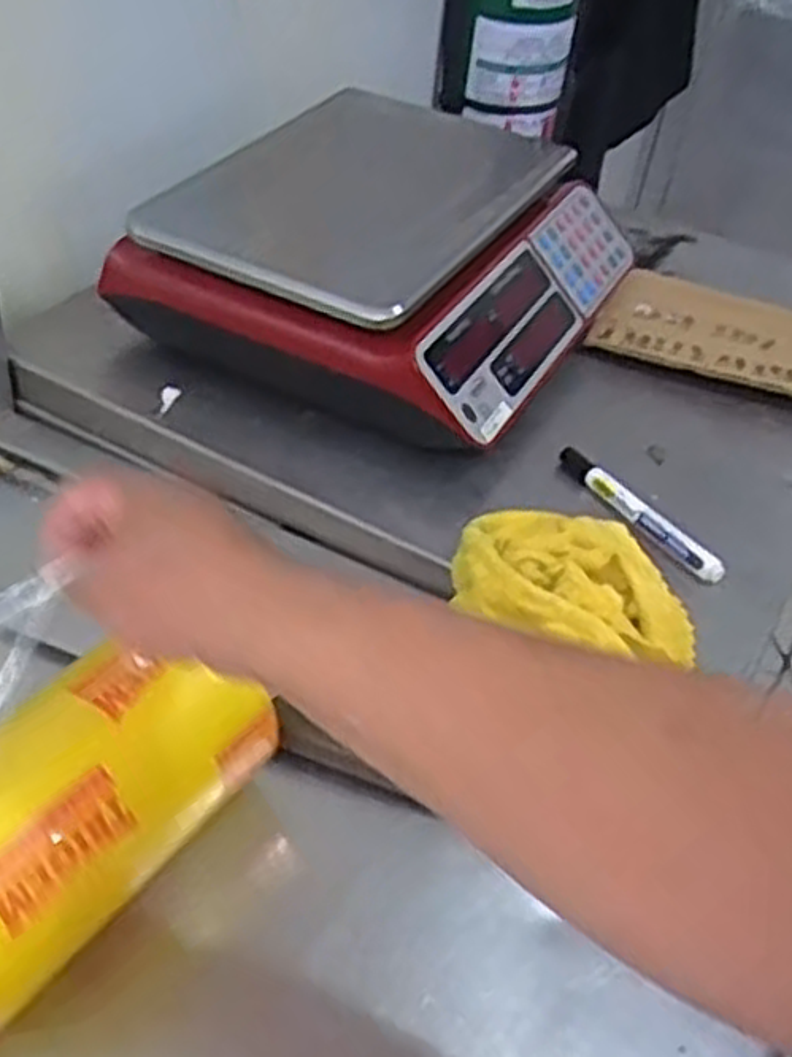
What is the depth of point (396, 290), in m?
0.79
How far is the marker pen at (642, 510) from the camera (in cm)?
70.9
